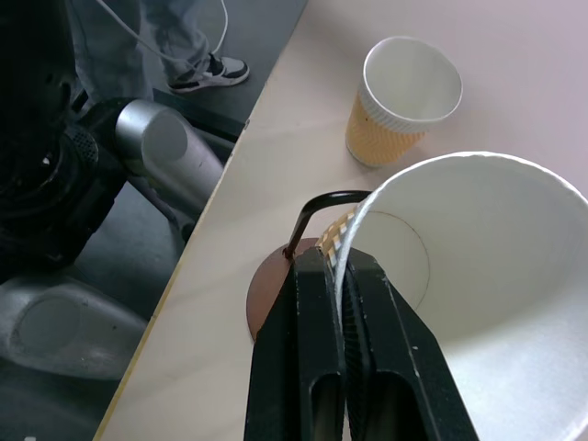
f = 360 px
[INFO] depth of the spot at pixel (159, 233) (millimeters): 1017
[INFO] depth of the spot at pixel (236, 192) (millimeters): 305
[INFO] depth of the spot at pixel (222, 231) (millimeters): 293
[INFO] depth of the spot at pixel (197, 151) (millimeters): 488
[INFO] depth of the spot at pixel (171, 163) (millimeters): 456
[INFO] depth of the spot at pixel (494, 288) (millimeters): 126
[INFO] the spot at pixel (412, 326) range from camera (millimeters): 65
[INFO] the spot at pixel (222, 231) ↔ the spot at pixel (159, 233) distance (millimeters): 789
